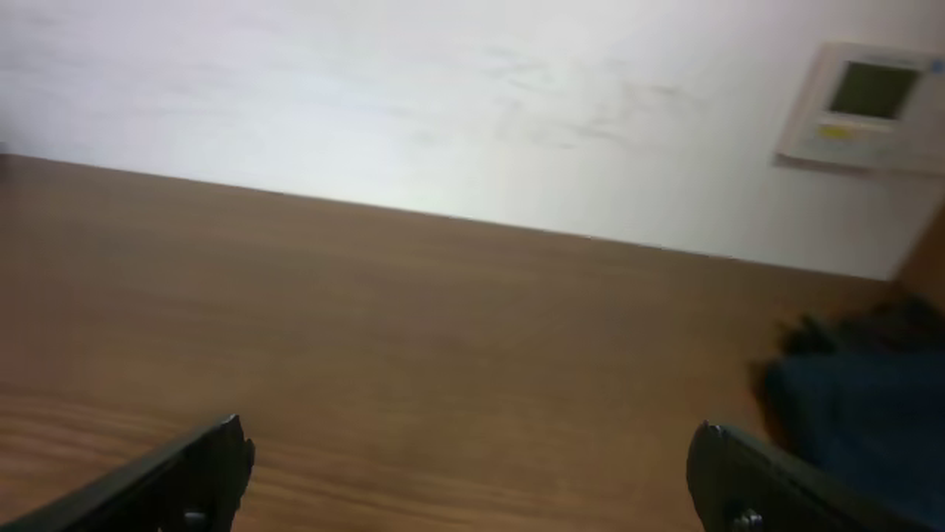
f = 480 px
Tell me the sideways offset of the navy cloth seen at (858, 405) relative to the end effector.
[a] 28 cm to the left [b] 28 cm to the right
[b]
What's the approach distance from the fingertips to the navy cloth seen at (858, 405)?
[a] 42 cm [b] 173 cm [c] 85 cm [d] 20 cm
[d]
